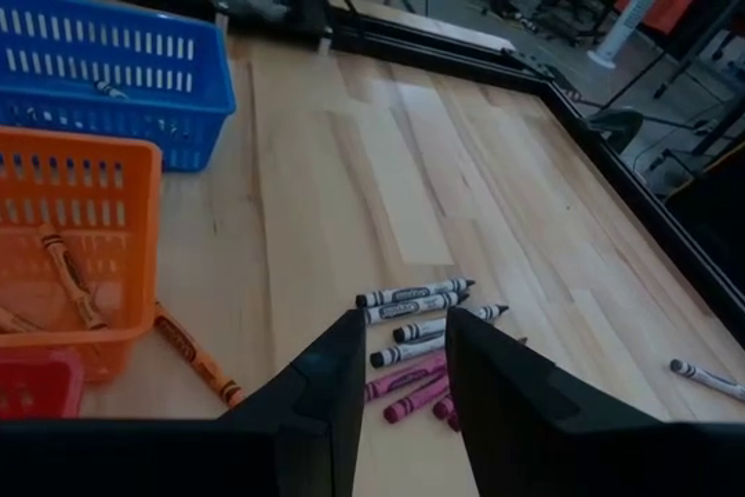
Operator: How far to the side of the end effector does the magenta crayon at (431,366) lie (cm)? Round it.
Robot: 3 right
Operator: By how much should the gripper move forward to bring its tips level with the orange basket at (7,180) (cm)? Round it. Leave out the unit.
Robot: 12
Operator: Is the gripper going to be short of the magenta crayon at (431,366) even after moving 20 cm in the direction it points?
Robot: no
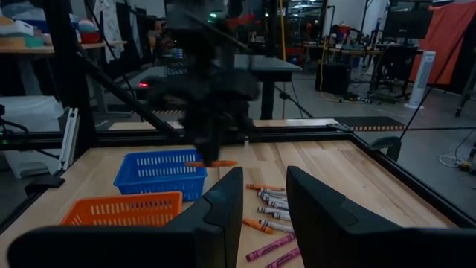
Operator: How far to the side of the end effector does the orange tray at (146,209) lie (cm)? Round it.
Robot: 16 left
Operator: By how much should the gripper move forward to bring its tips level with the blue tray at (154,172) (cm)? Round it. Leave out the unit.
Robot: 35
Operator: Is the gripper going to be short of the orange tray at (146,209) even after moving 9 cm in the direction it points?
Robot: yes
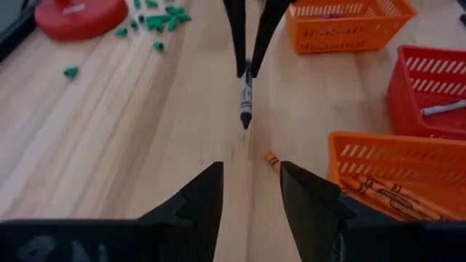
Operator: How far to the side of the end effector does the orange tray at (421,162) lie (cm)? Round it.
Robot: 15 right
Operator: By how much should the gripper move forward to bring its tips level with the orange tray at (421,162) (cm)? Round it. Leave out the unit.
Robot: 9
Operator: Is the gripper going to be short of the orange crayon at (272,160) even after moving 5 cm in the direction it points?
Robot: yes
